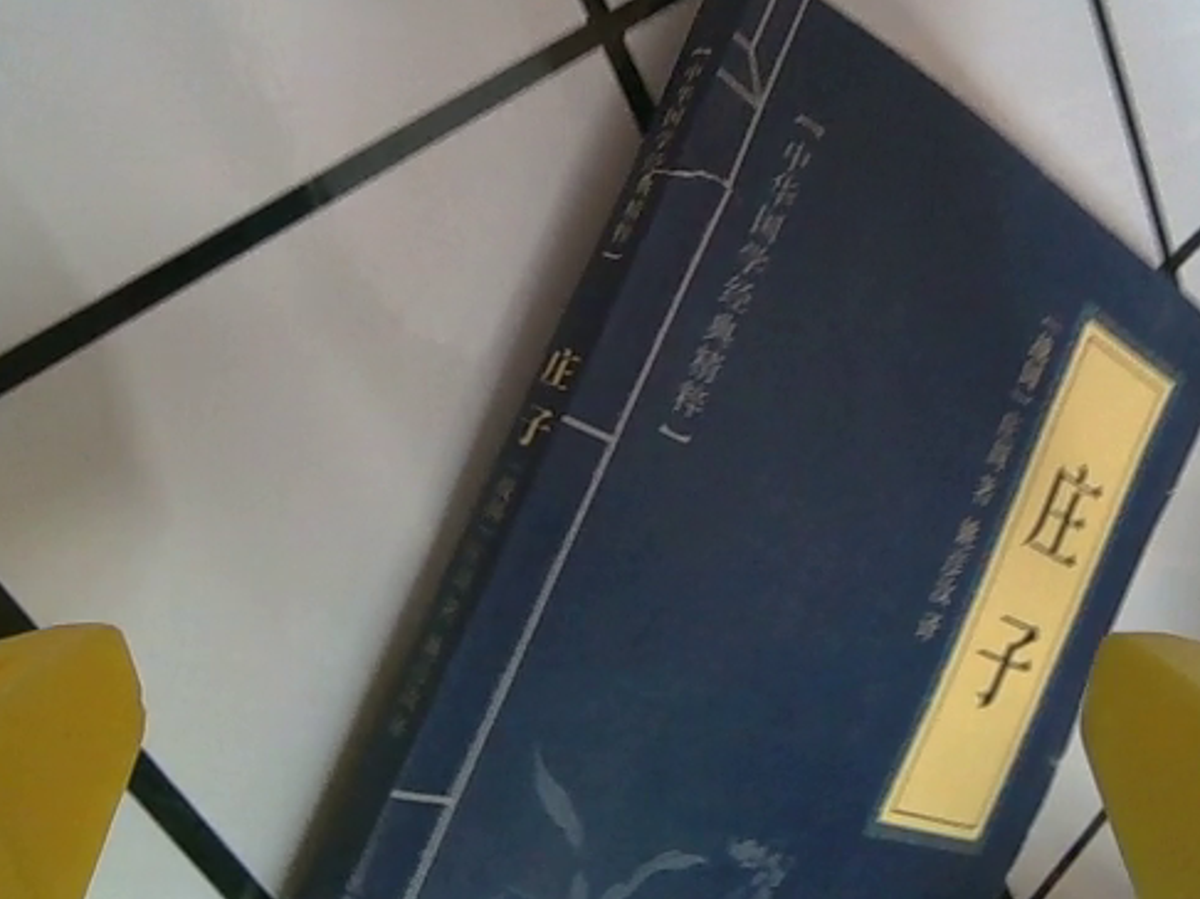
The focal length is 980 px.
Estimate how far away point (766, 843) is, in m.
0.146
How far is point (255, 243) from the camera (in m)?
0.115
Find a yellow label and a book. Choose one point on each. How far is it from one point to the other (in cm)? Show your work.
Yellow label: pixel (1102, 423), depth ≈ 17.4 cm
Book: pixel (865, 411), depth ≈ 14.5 cm
Difference across the image ≈ 5.1 cm
Depth difference = 17.4 − 14.5 = 2.9 cm
Total distance = √(difference across the image² + depth difference²) = √(5.1² + 2.9²) = 5.9 cm
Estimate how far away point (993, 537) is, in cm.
16.3
